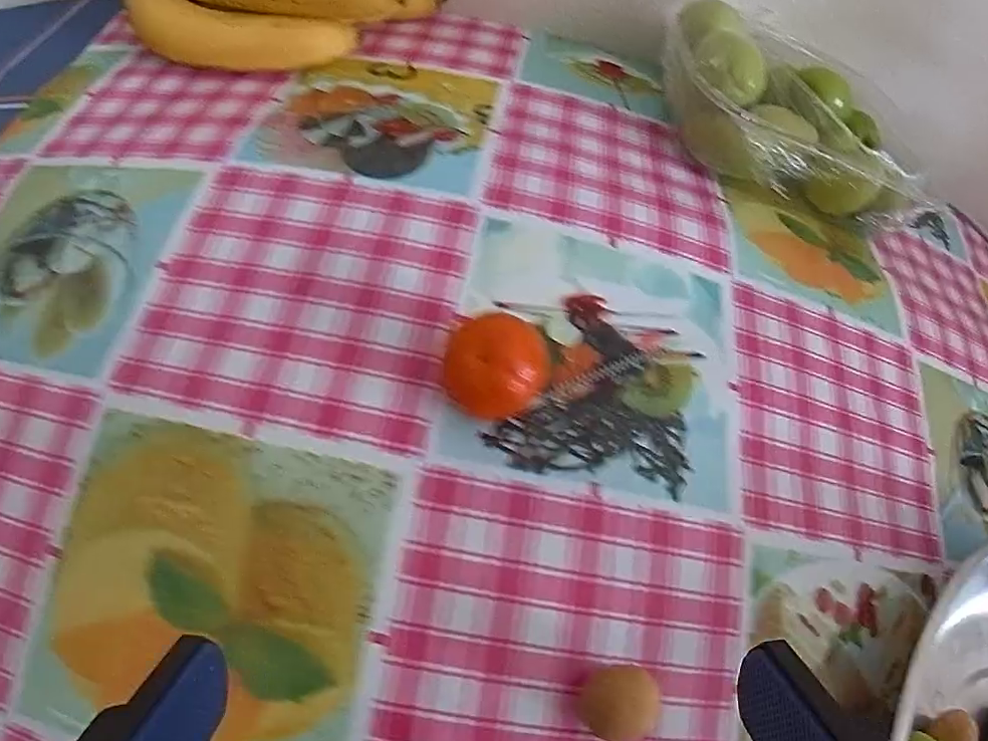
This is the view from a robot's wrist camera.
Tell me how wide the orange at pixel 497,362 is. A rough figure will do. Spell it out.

Four centimetres

